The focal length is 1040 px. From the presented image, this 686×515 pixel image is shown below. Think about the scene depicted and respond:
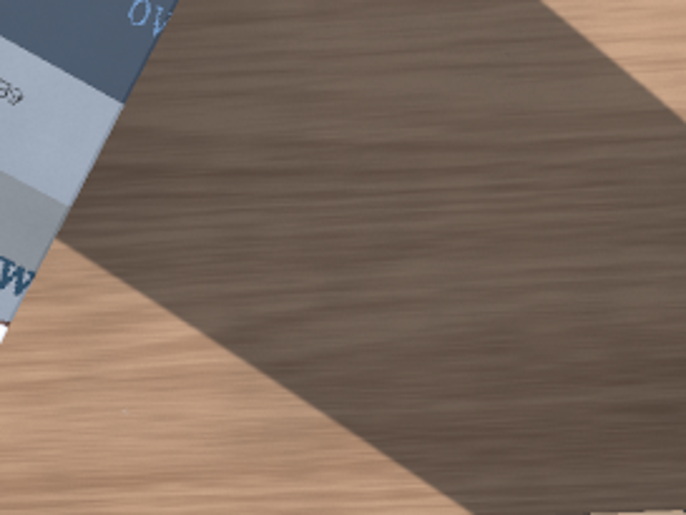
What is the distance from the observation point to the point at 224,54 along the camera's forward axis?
10.91 inches

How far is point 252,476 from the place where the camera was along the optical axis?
321mm

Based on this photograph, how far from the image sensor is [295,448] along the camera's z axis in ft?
1.05

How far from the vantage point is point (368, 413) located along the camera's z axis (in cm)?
31.8

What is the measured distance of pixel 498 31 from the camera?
28.5 cm

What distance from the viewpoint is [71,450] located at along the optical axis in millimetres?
310

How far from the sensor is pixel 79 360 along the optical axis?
0.986ft
